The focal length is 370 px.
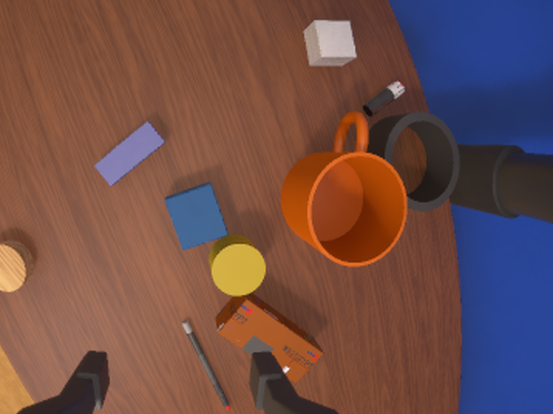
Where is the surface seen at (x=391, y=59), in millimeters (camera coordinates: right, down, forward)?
(130, -156, 365)

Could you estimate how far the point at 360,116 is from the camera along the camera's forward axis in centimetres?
29.6

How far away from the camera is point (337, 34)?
0.31 m

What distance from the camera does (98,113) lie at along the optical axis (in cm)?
30.3

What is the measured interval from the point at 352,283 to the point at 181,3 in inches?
13.02

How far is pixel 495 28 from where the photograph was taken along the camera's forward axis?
477 mm

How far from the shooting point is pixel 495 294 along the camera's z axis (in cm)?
69.6

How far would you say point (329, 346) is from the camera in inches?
15.43

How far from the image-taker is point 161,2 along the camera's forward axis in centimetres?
30.3

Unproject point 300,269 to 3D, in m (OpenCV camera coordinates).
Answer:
(0.025, 0.062, 0.369)

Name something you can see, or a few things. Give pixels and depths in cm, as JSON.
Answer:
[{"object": "cube", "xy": [329, 42], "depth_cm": 31.1}, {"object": "cylinder", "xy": [237, 264], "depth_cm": 31.3}, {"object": "box", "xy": [268, 334], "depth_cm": 33.2}, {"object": "pen", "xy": [206, 365], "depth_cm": 35.3}, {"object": "mug", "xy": [346, 200], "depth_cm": 36.7}, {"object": "block", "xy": [196, 215], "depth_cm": 31.1}]

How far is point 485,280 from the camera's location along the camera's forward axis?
2.365 feet
